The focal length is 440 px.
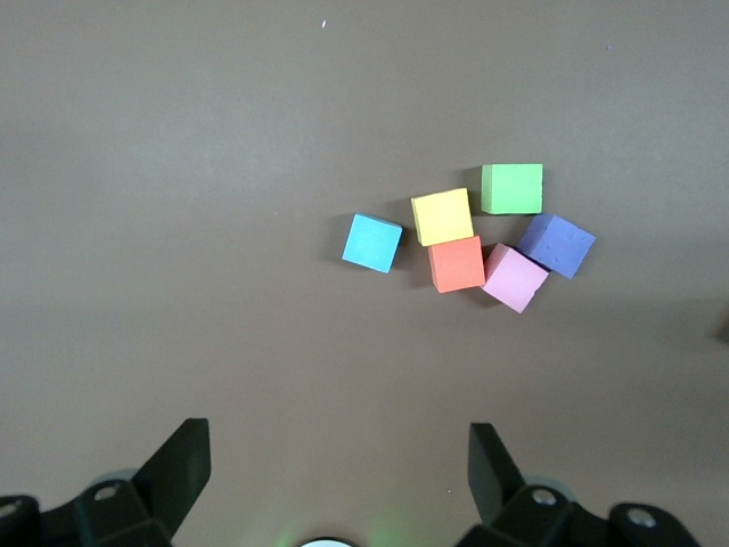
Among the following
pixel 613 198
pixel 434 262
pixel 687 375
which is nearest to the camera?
pixel 434 262

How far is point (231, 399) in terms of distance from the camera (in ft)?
2.158

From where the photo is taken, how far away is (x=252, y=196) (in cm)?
59.9

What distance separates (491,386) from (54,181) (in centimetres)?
67.9

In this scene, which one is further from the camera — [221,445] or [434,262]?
[221,445]

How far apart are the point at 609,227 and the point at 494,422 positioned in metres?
0.321

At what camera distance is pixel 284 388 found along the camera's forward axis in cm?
65.2

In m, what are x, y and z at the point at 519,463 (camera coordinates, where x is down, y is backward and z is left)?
(0.281, -0.667, -0.231)

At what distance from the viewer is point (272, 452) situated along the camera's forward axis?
674 mm

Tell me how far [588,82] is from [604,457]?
536mm

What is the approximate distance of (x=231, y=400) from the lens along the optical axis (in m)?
0.658

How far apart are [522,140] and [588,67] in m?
0.119

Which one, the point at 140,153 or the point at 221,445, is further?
the point at 221,445

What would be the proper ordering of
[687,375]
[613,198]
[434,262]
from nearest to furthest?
[434,262] < [613,198] < [687,375]

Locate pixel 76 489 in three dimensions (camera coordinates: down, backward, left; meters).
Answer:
(0.335, -0.694, 0.462)

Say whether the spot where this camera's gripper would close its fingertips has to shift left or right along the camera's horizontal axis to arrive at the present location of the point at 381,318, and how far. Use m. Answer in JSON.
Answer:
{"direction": "right", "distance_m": 0.029}

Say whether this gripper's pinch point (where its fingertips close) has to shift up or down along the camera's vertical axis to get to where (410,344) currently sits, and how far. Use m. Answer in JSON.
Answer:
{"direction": "down", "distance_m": 0.033}

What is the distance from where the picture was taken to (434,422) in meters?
0.657

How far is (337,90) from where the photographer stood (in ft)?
1.869

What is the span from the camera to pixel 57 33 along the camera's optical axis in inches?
22.19

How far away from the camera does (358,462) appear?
0.673 meters

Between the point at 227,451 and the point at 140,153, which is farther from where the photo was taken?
the point at 227,451

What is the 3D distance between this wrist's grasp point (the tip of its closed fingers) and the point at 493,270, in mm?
434

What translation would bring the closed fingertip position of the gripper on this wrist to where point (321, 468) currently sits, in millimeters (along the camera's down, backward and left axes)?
(231, -513, 61)

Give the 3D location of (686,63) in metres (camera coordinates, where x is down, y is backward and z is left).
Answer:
(-0.271, -0.553, -0.401)

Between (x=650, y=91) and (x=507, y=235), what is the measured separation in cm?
25.3

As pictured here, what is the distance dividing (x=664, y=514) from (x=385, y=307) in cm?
53.0
